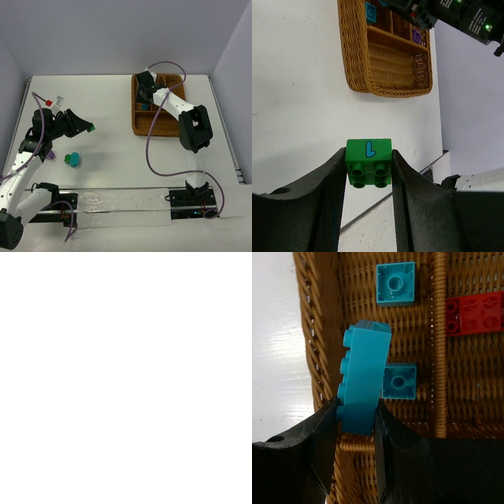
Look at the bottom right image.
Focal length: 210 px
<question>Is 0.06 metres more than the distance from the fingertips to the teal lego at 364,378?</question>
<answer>Yes</answer>
